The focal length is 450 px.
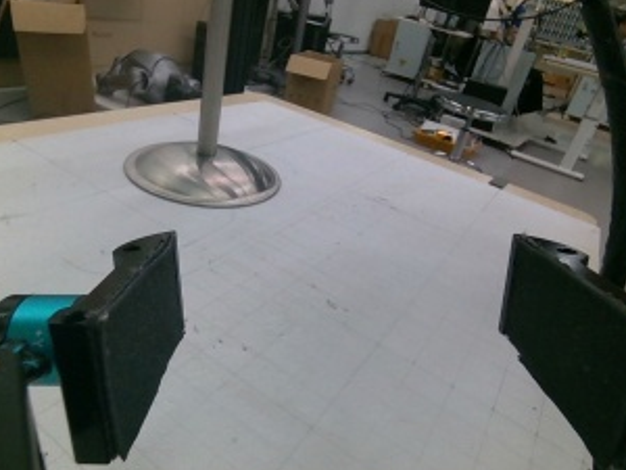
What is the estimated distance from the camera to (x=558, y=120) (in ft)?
12.445

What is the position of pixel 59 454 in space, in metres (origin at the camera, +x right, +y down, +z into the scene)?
(-0.103, 0.089, 0.179)

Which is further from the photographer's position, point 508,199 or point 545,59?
point 545,59

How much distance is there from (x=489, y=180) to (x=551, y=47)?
11.246 feet

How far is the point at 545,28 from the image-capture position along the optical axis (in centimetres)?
334.4

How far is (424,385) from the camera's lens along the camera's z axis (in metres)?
0.256

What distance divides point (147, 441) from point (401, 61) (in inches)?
158.55

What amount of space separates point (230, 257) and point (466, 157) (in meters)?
2.542

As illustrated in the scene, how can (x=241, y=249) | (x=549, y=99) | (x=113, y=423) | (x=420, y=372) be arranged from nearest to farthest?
(x=113, y=423), (x=420, y=372), (x=241, y=249), (x=549, y=99)

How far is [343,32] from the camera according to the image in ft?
14.288

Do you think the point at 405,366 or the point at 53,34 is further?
the point at 53,34

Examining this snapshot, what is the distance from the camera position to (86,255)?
0.291 meters

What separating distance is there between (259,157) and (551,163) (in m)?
3.102

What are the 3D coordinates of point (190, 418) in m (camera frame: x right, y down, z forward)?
(-0.056, 0.085, 0.206)

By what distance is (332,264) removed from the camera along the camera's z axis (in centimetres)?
34.6

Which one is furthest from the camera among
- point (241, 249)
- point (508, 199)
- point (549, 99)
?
point (549, 99)

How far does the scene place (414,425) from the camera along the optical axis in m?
0.231

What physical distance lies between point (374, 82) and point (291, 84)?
1.511 m

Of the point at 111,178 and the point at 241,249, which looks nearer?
the point at 241,249

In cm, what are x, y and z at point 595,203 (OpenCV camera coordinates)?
(161.4, -17.9, 262.9)

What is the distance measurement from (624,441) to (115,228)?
1.053 feet

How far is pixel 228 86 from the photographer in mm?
1511

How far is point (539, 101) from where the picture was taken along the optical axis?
135.50 inches
